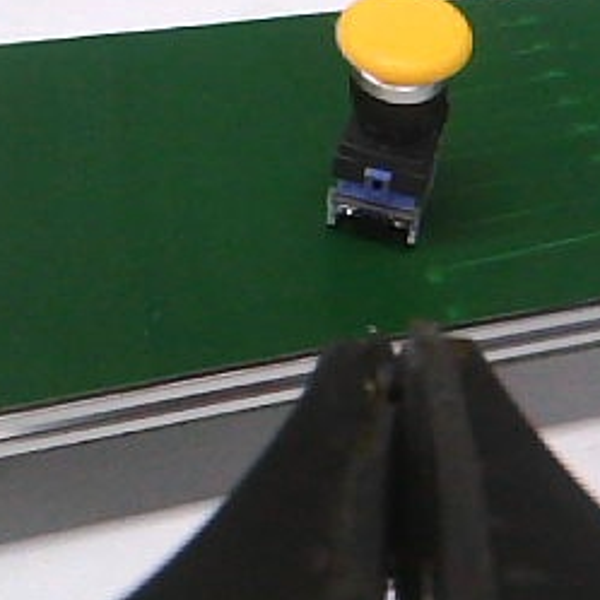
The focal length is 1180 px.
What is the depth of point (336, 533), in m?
0.08
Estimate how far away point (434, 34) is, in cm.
32.3
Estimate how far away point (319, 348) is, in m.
0.34
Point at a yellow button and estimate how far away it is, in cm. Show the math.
Position in the image: (403, 37)
Opposite edges: (338, 37), (471, 37)
Size in the image = 471 - 338 = 133 px
Physical size ≈ 3.6 cm
Depth = focal length · physical size / size in the image = 1180 · 3.6 / 133 = 31.9 cm
